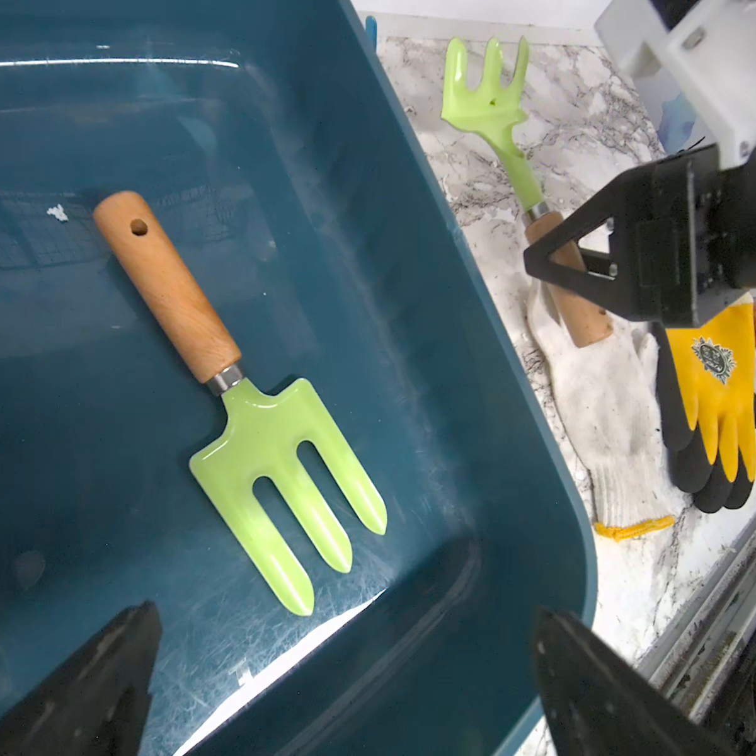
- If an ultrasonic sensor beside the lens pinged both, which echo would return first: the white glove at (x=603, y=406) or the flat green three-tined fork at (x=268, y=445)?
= the flat green three-tined fork
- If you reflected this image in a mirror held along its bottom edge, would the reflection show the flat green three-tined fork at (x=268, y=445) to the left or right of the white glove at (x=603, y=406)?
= left
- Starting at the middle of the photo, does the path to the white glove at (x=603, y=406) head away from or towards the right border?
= towards
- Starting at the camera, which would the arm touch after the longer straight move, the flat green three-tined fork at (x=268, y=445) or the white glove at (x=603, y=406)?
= the white glove
